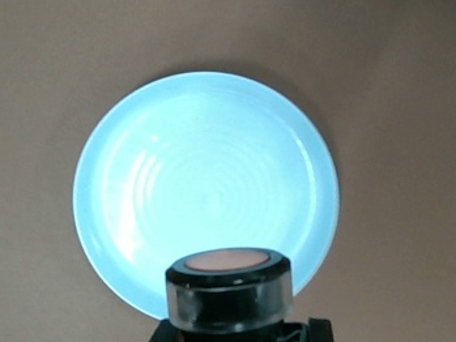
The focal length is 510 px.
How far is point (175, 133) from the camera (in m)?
0.36
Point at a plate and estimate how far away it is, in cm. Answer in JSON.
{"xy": [205, 191], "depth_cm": 36.9}
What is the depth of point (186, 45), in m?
0.35
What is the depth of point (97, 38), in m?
0.35
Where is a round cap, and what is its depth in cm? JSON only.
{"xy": [226, 289], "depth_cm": 13.1}
